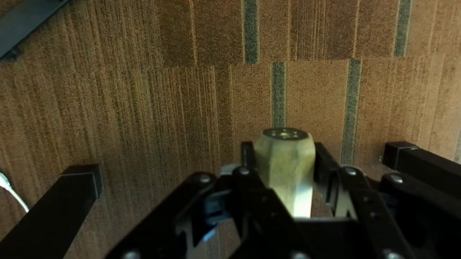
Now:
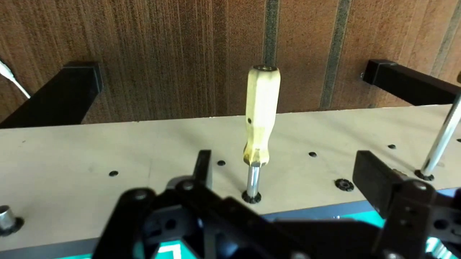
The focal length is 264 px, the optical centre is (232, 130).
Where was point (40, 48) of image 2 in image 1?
[40, 154]
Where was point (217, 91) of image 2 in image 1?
hidden
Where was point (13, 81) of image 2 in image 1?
[8, 190]
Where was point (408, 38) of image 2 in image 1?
[425, 119]
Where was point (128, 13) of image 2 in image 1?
[131, 116]
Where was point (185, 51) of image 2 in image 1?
[189, 147]
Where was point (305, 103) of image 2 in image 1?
hidden
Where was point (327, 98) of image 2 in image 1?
hidden
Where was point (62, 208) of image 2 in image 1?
out of view
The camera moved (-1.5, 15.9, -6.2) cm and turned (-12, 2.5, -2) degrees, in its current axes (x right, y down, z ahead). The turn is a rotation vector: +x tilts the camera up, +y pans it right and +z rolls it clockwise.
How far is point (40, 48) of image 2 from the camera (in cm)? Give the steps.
Same point in image 1: (40, 154)
Lens distortion: small
With the camera's turn undone = (40, 154) rotated by (12, -2.5, 2) degrees = (21, 91)
Shift in y = 91 - 48 = 43 px
Pixels from centre = 91 - 130 = -39 px
Depth = (focal length × move down - pixels from centre × move ahead) / shift = (264 × 15.9 - (-39) × (-6.2)) / 43 = (4197.6 - 241.8) / 43 = 3955.8 / 43 = 92.0 cm
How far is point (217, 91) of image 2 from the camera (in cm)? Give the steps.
Same point in image 1: hidden, so can't triangulate
Depth ≈ 111.6 cm
